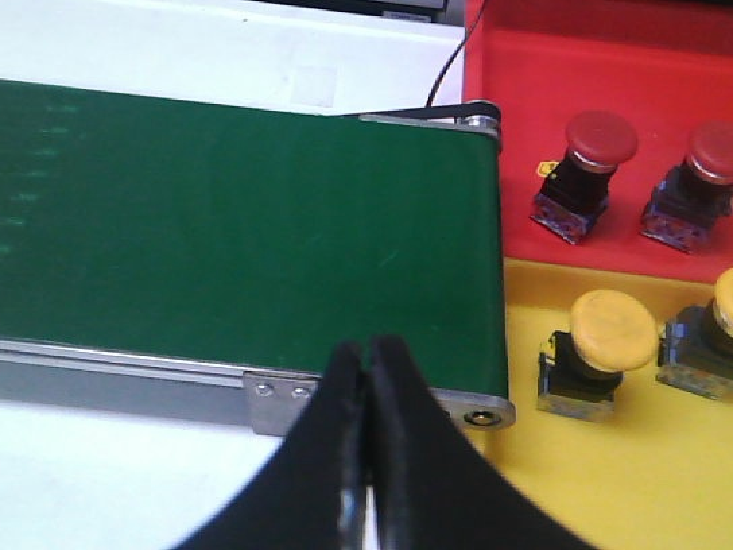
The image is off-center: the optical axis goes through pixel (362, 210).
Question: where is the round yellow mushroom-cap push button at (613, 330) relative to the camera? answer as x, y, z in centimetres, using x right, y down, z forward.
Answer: 10.8, 5.1, 28.7

